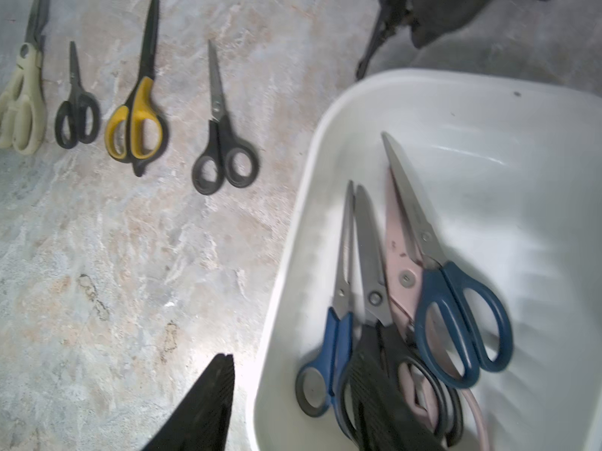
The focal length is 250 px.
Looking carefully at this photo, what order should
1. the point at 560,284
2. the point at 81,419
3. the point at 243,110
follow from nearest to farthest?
the point at 560,284
the point at 243,110
the point at 81,419

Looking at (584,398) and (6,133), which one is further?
(6,133)

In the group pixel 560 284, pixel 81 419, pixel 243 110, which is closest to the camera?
pixel 560 284

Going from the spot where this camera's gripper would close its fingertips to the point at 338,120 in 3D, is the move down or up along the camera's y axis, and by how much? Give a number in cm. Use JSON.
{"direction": "up", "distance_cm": 10.7}

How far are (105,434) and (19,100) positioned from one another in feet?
1.180

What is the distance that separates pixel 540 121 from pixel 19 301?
0.491 m

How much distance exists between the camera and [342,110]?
0.147m

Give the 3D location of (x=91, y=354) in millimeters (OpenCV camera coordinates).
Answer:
(-223, 127, 258)

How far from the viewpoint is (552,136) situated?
5.49 inches

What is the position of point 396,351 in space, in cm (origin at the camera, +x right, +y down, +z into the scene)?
(6.3, 7.8, 17.4)

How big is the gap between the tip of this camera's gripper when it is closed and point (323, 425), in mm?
134

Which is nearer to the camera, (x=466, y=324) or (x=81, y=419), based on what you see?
(x=466, y=324)

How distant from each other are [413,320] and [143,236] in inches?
9.90

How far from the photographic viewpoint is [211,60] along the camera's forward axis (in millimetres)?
235

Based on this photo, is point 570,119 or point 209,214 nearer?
point 570,119

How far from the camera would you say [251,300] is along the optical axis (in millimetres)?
226

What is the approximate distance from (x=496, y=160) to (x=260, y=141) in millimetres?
179

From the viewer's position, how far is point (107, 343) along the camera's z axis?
254 mm

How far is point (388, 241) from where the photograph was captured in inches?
7.55

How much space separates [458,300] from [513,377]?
59mm

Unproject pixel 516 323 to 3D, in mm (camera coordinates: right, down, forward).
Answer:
(145, 62, 182)

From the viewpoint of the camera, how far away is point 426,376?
17.4 centimetres

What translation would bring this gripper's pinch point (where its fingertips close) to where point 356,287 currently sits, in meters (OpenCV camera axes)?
(0.048, -0.005, 0.105)

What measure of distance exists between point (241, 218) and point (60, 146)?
23.3 centimetres

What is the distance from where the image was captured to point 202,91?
0.237m

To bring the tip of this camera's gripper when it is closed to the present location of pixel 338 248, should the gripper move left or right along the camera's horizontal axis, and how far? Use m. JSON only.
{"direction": "right", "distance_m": 0.035}

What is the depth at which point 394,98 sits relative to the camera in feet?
0.525
